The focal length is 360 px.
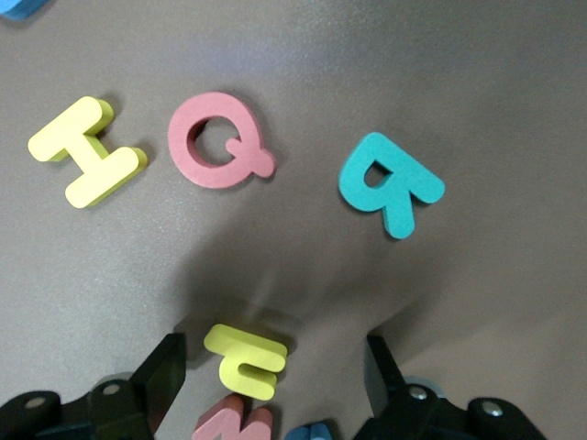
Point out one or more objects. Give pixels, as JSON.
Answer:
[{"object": "blue letter", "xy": [316, 431]}]

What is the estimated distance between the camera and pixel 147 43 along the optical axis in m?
0.123

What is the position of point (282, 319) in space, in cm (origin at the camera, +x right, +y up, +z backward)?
(-0.6, -3.9, -14.5)

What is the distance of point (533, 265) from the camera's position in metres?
0.136

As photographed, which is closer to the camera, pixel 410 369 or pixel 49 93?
pixel 49 93

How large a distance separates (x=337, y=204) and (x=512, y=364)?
10.0cm

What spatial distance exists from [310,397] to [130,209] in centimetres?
10.8

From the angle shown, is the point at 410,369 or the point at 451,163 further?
the point at 410,369

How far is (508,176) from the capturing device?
128 mm

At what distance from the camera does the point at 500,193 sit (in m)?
0.130

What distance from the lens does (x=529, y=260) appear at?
135mm

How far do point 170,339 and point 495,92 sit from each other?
6.05 inches

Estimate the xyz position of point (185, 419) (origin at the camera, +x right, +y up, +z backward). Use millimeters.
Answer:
(-50, -88, -159)

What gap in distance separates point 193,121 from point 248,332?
86 millimetres

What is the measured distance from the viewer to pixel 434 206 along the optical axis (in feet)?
0.433

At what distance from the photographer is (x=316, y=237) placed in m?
0.137

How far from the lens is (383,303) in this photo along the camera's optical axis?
142 mm
